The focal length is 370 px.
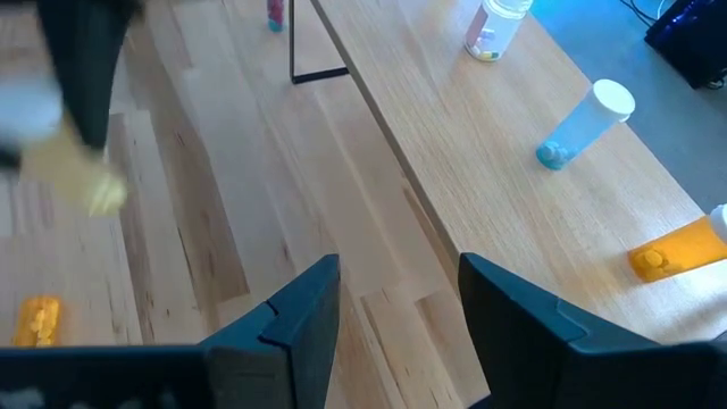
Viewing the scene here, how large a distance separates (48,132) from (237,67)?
33.4 centimetres

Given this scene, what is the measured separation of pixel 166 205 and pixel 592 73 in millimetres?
2250

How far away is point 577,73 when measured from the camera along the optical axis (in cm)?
31.3

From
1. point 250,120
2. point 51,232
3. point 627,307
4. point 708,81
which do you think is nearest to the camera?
point 627,307

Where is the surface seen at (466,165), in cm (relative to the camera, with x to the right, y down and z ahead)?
(6.3, -2.7, 24.5)

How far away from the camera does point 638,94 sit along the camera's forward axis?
1958 millimetres

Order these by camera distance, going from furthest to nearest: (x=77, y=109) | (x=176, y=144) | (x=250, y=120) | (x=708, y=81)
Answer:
1. (x=708, y=81)
2. (x=250, y=120)
3. (x=176, y=144)
4. (x=77, y=109)

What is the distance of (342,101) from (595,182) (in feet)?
0.944

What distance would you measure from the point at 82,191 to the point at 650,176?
35.9 centimetres

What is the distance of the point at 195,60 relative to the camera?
42.9 cm

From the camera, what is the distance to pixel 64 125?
5.53 inches

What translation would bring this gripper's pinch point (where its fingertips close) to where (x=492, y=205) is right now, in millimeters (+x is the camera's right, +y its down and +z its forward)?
(66, -19, 125)

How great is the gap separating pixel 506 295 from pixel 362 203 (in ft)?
1.009

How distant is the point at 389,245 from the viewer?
1.198 ft

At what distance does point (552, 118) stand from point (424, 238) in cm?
16.3

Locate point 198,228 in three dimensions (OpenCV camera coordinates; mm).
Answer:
(-159, 22, 337)

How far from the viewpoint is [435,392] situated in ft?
1.021

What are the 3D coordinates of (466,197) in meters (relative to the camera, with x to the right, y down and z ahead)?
(0.060, -0.005, 0.234)

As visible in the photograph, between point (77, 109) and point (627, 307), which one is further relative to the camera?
point (627, 307)

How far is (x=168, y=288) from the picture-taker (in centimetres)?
30.9

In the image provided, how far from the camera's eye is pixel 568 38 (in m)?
2.083

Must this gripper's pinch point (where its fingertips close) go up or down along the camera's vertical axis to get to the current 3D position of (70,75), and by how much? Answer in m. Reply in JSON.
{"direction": "up", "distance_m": 0.067}

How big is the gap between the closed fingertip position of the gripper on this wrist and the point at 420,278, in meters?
0.255

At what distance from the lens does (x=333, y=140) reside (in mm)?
413

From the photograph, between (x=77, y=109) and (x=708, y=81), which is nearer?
(x=77, y=109)

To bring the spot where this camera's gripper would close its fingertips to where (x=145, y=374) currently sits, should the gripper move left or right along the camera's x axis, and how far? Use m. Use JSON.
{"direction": "left", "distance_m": 0.032}

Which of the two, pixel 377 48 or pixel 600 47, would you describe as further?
pixel 600 47
